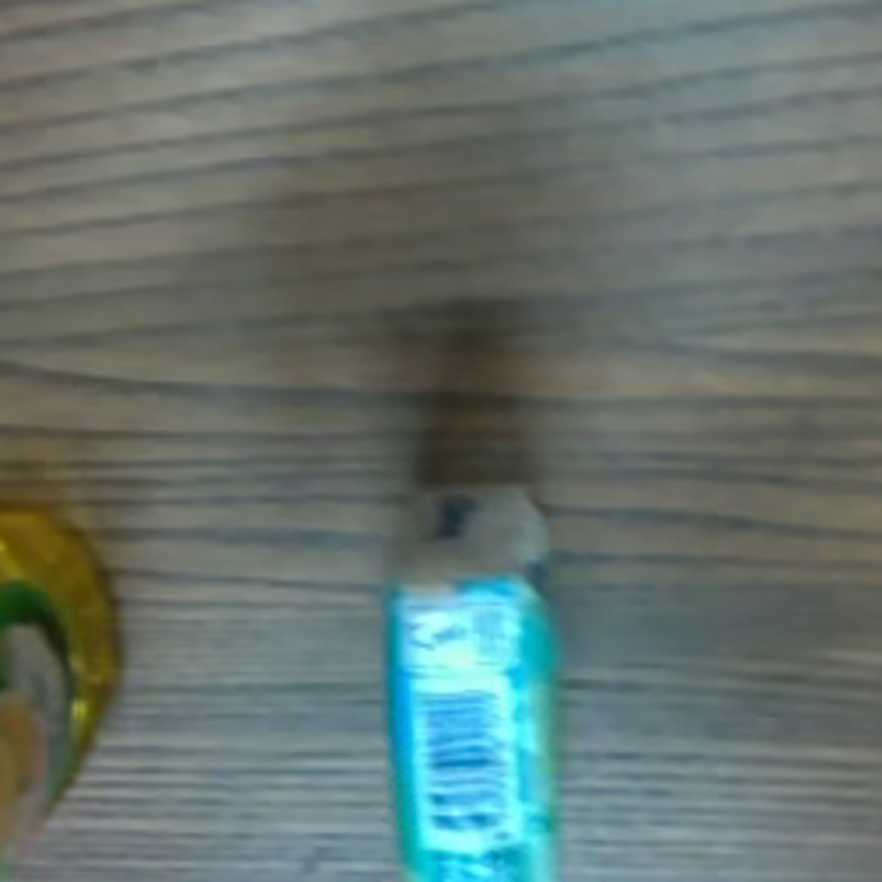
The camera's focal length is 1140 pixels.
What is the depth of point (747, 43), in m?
0.22
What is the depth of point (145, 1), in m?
0.22
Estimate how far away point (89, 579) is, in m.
0.23
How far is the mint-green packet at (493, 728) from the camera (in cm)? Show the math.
Actual size ≈ 2.7 cm
Edge pixels: (390, 732), (554, 727)
Size in pixels = √((554 − 390)² + (732 − 727)²) = 164 px
Distance from the camera = focal length × actual size ÷ size in pixels = 1140 × 2.7 ÷ 164 = 18.8 cm
